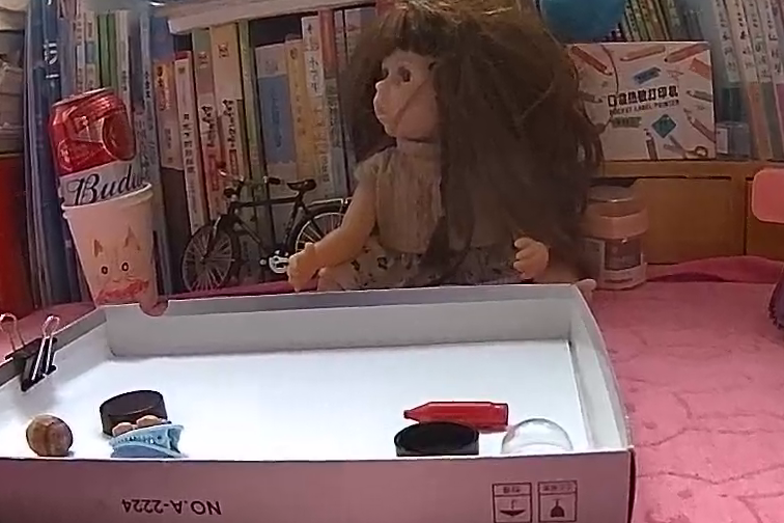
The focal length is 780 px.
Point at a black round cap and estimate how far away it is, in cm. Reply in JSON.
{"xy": [437, 436], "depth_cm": 30.8}
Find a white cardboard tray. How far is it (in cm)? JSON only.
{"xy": [286, 394], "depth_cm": 38.2}
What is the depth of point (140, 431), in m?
0.309
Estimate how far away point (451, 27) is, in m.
0.464
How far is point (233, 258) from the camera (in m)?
0.610
